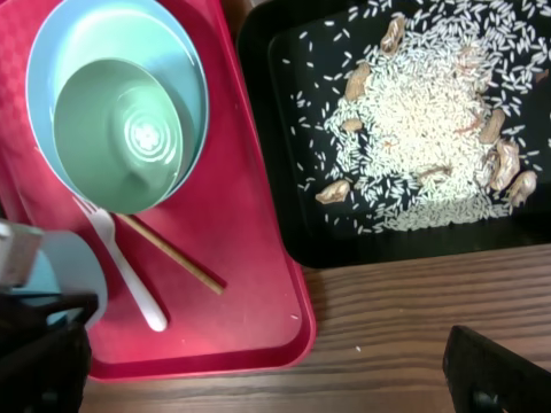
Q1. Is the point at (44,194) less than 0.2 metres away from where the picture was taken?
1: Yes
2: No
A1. 2

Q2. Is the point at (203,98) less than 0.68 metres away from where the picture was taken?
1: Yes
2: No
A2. 1

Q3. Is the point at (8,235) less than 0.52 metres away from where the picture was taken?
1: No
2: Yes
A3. 2

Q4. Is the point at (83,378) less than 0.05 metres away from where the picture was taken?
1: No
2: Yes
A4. 1

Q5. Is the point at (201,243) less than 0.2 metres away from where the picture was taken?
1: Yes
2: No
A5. 2

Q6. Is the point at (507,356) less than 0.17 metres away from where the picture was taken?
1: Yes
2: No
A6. 1

